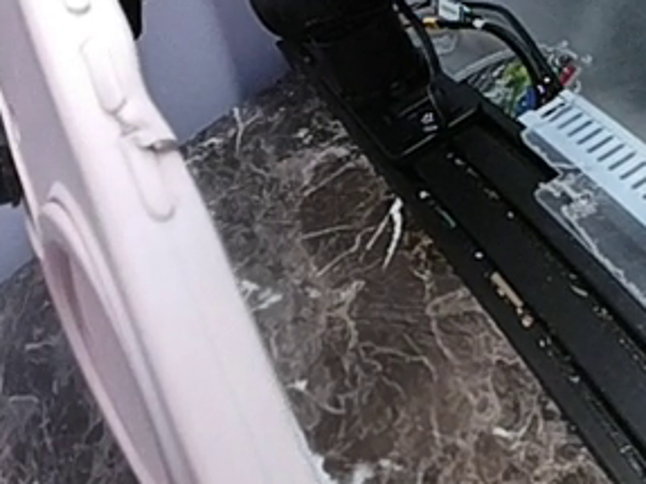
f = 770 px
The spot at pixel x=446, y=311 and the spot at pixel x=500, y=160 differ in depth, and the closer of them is the spot at pixel x=446, y=311.
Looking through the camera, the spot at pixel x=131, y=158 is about 9 cm away.
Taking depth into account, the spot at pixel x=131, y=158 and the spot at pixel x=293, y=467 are 4 cm apart.
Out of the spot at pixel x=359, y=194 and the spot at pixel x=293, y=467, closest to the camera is the spot at pixel x=293, y=467.
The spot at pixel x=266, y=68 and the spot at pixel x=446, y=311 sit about 44 cm from each other.
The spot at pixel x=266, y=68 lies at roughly 76 cm from the camera.
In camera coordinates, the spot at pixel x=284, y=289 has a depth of 47 cm.
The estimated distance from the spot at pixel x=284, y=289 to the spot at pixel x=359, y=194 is 8 cm.
